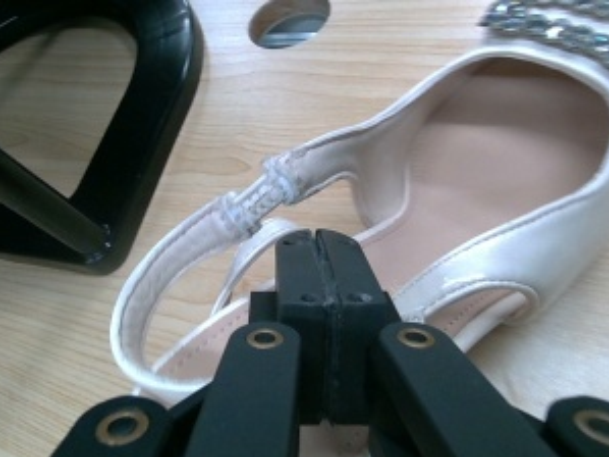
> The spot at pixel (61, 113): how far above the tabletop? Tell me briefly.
The spot at pixel (61, 113) is 0 cm above the tabletop.
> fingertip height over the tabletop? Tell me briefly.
The tool tip's height over the tabletop is 6 cm.
